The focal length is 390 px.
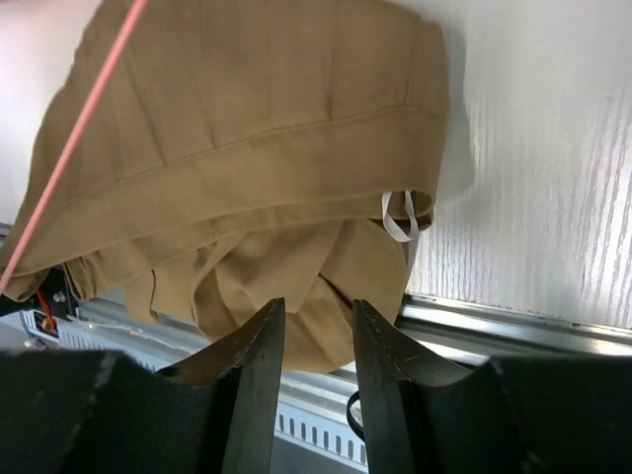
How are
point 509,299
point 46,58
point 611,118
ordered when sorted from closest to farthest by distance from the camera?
point 611,118 → point 509,299 → point 46,58

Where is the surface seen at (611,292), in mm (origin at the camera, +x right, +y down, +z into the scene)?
(164, 30, 215)

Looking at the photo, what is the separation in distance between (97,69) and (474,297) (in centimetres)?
31.0

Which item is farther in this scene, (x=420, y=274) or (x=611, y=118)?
(x=420, y=274)

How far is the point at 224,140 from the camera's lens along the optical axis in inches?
9.37

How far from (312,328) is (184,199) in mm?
139

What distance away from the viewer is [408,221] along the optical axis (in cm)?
23.7

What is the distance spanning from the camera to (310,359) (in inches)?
12.35

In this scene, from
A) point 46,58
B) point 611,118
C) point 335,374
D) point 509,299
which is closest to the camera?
point 611,118

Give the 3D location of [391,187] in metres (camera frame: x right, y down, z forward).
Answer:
(0.039, -0.028, 0.213)

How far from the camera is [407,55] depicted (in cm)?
20.2

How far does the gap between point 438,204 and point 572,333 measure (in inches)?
4.35

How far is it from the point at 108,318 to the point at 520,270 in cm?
44.7

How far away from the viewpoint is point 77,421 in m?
0.032

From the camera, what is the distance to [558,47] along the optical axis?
0.197 m

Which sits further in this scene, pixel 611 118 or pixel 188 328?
pixel 188 328

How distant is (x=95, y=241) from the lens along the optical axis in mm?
280

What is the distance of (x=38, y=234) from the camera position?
28.4 centimetres

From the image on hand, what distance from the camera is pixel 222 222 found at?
25.9 centimetres

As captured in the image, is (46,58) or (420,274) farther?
(46,58)

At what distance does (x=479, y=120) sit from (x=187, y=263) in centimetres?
24.7

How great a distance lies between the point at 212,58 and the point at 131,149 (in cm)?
8.6

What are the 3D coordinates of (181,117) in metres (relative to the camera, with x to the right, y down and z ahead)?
(-0.090, -0.079, 0.248)
